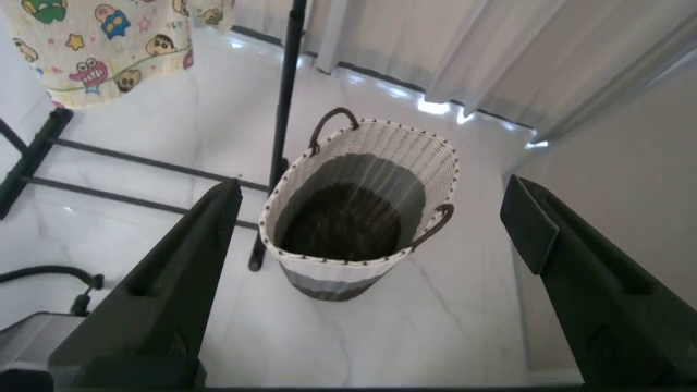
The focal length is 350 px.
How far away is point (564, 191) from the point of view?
1206mm

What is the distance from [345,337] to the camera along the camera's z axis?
1059 mm

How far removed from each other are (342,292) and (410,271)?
34.3 cm

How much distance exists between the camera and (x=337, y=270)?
72.6 cm

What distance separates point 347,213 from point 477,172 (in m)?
0.63

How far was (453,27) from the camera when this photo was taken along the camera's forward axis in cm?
133.2

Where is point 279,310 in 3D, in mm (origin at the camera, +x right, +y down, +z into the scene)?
(-196, 340, 1045)

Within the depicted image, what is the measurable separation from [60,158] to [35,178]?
9.1cm

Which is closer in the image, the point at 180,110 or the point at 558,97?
the point at 180,110

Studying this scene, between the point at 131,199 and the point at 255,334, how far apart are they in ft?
1.84

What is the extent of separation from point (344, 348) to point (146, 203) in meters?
0.75

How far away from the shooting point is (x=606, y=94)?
1.44 metres

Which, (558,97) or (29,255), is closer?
(29,255)

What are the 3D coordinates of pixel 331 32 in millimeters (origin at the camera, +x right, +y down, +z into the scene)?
(-53, -624, 1338)

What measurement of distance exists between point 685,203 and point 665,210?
0.04 metres

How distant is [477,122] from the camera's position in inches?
63.10

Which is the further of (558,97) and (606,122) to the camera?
(558,97)

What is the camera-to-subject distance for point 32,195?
3.320 ft

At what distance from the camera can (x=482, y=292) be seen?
1.23 meters

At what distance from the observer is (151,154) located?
45.84 inches

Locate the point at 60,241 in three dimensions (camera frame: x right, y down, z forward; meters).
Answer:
(-0.801, 0.126, 0.980)

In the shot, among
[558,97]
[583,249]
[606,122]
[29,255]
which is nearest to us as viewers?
[583,249]

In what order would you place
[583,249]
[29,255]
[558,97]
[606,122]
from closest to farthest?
[583,249] → [29,255] → [606,122] → [558,97]
